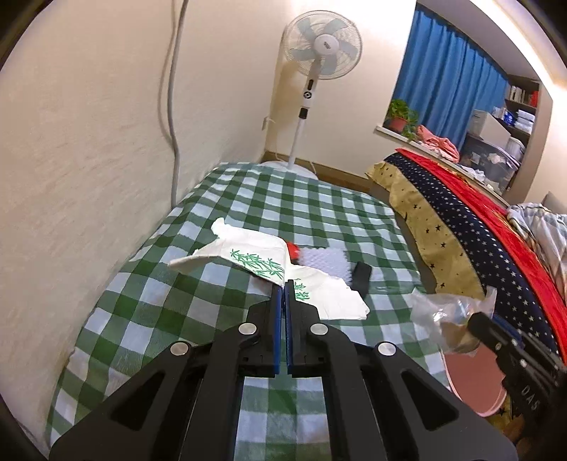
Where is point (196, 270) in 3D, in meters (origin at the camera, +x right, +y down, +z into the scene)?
(-0.107, 0.047, 0.252)

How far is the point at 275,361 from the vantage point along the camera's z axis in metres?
0.065

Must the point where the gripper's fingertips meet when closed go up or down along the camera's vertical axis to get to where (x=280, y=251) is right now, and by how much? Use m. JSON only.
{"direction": "up", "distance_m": 0.021}

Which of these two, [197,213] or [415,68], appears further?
[415,68]

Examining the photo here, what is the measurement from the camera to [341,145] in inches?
57.14

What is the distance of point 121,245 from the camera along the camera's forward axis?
22.8cm

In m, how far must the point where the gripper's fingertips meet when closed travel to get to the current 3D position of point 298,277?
0.023

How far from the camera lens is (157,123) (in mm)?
237

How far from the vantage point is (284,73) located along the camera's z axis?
1182mm

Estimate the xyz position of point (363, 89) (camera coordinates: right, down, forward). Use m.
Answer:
(0.548, -0.973, 1.189)

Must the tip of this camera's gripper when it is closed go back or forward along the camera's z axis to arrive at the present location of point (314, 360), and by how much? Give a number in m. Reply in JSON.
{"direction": "back", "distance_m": 0.065}

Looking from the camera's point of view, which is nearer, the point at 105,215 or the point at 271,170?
the point at 105,215

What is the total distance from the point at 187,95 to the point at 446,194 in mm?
764

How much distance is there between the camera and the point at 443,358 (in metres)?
0.205

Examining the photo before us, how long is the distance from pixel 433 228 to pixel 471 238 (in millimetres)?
178

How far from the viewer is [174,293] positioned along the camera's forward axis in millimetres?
212

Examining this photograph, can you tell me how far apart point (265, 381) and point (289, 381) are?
0.080 feet

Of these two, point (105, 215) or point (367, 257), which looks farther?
point (367, 257)

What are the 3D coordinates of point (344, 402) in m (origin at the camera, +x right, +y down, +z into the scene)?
(0.016, 0.045, 0.043)

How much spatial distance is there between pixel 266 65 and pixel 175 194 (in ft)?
2.465

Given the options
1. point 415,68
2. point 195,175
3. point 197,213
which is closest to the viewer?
point 197,213

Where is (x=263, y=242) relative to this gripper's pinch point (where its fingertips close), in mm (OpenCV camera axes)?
(-15, -27, 34)

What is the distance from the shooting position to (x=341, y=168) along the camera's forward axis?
1553 millimetres

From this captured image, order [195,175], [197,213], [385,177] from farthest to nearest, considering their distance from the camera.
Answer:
[385,177] → [195,175] → [197,213]

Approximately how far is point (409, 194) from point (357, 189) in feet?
2.496

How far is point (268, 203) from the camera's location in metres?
0.442

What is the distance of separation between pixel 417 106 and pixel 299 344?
2.486 m
